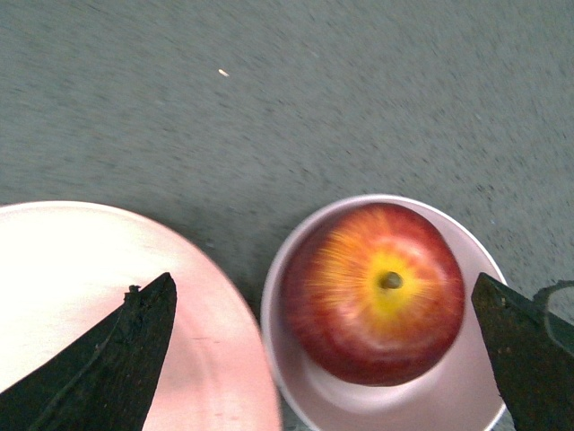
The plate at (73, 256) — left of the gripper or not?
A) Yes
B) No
A
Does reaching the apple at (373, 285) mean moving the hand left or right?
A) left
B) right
B
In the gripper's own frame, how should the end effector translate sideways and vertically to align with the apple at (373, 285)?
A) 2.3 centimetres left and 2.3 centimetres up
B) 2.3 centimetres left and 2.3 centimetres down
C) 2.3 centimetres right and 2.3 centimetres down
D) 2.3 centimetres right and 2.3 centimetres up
C
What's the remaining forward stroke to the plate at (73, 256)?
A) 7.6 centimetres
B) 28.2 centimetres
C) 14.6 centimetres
A
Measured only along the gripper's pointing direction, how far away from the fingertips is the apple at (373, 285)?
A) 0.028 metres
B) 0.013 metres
A
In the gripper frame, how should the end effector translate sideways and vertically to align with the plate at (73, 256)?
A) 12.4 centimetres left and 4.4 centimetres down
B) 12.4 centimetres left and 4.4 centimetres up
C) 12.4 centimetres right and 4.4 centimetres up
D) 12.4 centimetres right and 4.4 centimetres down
A
